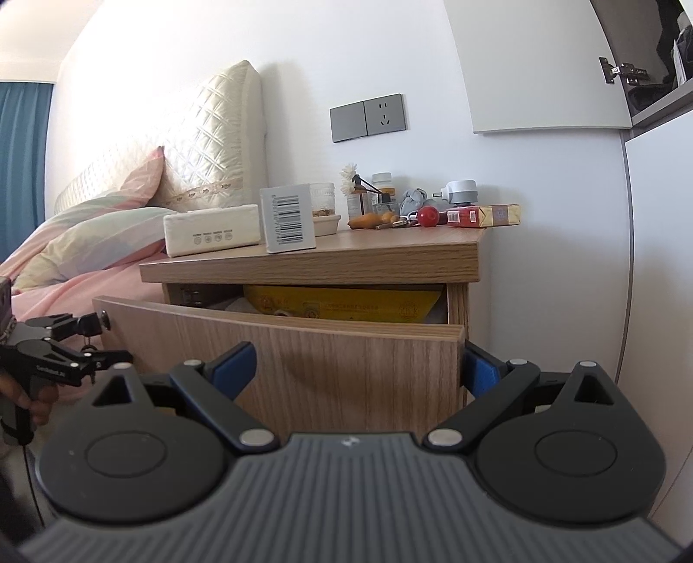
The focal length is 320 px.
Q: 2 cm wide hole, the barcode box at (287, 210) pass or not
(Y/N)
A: N
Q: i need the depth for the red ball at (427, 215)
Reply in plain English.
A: The distance between the lens and the red ball at (427, 215) is 43.4 cm.
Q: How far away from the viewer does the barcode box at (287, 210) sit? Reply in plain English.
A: The distance from the camera to the barcode box at (287, 210) is 24.7 cm.
